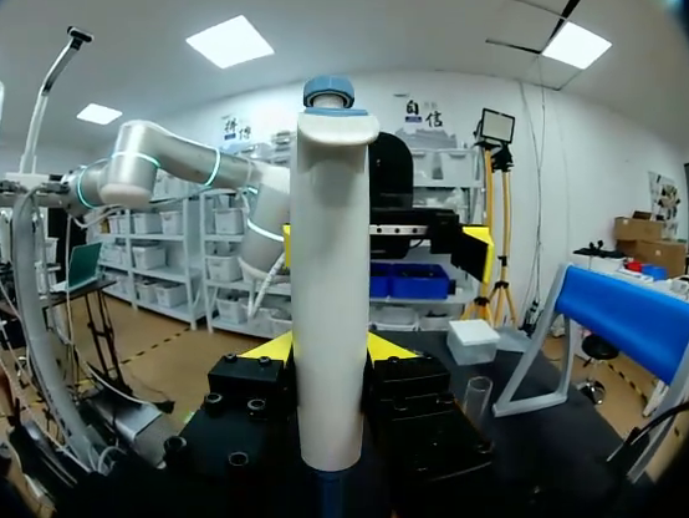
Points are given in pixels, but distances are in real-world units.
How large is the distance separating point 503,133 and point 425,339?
1532 millimetres

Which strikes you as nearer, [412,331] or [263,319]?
[412,331]

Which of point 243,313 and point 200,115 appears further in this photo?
point 200,115

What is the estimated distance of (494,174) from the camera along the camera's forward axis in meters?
2.06

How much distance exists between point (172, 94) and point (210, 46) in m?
1.14

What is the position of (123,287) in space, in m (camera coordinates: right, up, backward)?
(-3.070, -0.470, -2.703)

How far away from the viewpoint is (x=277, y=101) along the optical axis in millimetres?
2384

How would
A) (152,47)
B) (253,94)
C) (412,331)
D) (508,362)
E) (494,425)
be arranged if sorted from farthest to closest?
(253,94), (152,47), (412,331), (508,362), (494,425)

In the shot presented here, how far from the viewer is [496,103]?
1.98 metres

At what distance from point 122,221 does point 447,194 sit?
12.586ft

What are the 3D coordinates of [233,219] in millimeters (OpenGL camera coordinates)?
(-963, 331, -2114)

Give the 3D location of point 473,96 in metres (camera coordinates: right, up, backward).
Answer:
(1.313, 1.573, -2.014)

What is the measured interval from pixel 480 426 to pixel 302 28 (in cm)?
243.3

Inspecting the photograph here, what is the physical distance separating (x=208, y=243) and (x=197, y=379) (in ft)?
5.12

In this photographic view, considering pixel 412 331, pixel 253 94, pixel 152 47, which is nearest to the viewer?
pixel 412 331

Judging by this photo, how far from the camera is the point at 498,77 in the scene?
1912 mm

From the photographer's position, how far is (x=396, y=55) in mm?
1856

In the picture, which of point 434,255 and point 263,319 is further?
point 434,255

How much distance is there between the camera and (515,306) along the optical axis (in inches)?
86.26

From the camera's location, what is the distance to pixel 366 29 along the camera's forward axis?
4.891 ft

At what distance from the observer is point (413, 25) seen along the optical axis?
1.39 meters

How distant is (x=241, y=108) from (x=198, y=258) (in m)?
1.75

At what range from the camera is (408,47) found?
1.71m
